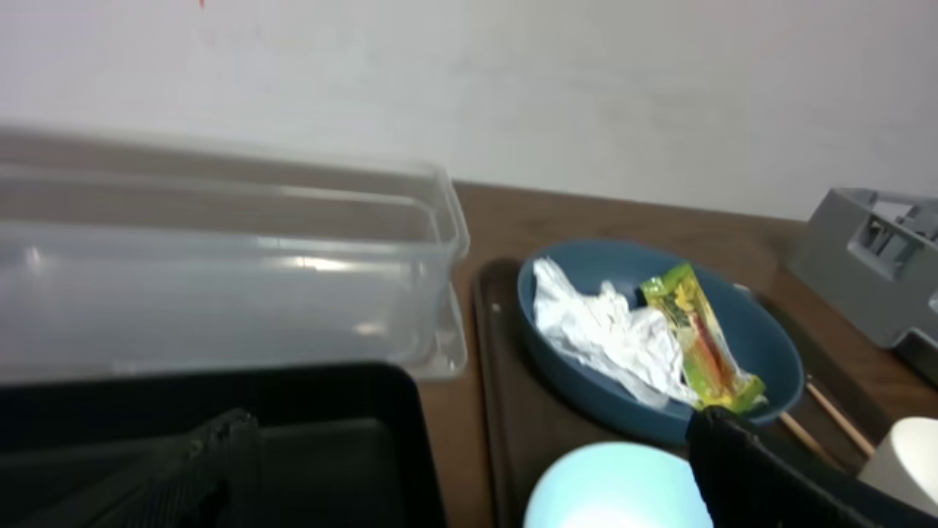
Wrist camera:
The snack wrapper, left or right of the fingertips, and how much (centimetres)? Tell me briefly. About 17.8 cm right.
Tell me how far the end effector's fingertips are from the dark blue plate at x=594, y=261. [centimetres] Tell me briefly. The fingertips are 34.3 cm from the dark blue plate.
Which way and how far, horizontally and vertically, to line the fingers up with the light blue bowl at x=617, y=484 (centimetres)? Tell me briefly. Move 7.6 cm right and 13.9 cm down.
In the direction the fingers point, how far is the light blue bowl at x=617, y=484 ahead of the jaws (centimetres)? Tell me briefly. About 10.1 cm along the axis.
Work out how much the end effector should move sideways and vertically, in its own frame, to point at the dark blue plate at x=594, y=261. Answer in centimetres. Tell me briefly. The gripper should go 10.7 cm right and 11.0 cm down.
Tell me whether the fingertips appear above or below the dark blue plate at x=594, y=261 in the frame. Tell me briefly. In the frame, the fingertips are below the dark blue plate at x=594, y=261.
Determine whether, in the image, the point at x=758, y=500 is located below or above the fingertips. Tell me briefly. The point at x=758, y=500 appears below the fingertips in the image.
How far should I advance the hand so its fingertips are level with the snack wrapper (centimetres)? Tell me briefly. The snack wrapper: 18.9 cm.
